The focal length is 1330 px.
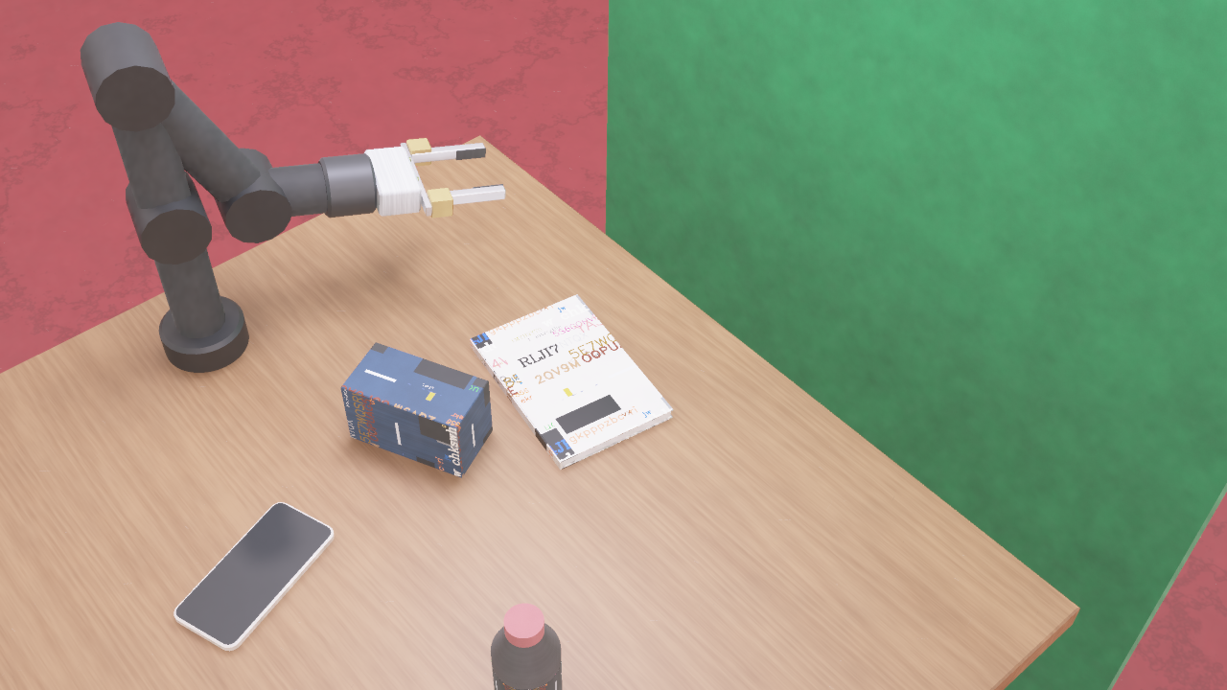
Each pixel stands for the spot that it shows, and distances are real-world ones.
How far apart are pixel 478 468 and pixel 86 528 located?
35.5 centimetres

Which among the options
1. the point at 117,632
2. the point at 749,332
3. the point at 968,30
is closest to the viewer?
the point at 117,632

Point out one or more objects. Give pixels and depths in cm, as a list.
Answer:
- book (570,380): 130.8 cm
- phone (254,576): 115.1 cm

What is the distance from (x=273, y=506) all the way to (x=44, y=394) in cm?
28.6

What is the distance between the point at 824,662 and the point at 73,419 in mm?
744

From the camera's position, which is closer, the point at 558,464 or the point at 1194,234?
the point at 1194,234

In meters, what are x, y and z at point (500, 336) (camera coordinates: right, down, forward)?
(-0.114, -0.008, 1.347)

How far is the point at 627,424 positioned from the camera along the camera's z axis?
1271mm

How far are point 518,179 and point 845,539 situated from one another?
593 mm

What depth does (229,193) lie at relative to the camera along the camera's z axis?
1.233 metres

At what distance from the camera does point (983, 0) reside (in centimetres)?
118.7

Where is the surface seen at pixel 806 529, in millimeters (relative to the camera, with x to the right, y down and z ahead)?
(175, 168, 1204)

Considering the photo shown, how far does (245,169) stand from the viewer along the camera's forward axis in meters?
1.232

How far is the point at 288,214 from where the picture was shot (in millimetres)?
1272

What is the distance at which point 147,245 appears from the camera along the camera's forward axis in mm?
1193

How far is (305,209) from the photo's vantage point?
128.4 centimetres

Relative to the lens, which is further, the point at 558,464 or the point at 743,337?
the point at 743,337

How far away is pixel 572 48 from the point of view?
9.733 feet
